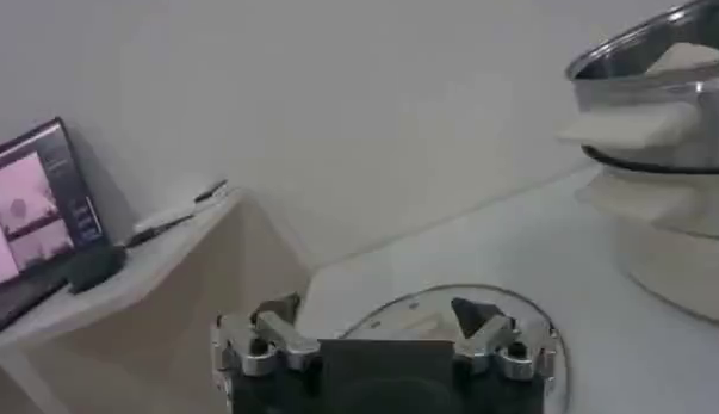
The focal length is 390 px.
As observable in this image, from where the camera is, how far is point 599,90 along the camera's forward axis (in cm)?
30.2

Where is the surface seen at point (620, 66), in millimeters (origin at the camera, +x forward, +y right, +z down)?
(414, 276, -149)

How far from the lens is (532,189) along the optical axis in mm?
676

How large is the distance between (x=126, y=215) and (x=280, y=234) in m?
0.290

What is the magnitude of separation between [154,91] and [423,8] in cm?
45.9

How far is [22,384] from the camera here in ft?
2.887

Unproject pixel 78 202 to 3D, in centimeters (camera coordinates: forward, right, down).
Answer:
(66.3, -48.0, -0.8)

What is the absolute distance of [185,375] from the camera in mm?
856

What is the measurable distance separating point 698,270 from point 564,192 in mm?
319

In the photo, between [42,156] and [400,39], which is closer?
[400,39]

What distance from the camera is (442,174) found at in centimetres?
68.6

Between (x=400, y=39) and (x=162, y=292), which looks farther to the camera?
(x=162, y=292)

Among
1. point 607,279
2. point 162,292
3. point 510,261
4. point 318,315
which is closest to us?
point 607,279

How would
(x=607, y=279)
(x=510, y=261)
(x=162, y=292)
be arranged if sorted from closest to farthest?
(x=607, y=279)
(x=510, y=261)
(x=162, y=292)

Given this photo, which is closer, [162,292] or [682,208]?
[682,208]

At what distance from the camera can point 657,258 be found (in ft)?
1.123

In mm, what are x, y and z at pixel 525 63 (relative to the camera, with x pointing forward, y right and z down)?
(618, 261, -226)

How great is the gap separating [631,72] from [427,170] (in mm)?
329

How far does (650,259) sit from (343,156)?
0.458 m

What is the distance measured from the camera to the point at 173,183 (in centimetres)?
70.7

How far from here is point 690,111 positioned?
249mm

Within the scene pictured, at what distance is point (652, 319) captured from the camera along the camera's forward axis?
1.161ft

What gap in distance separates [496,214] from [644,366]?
1.158ft
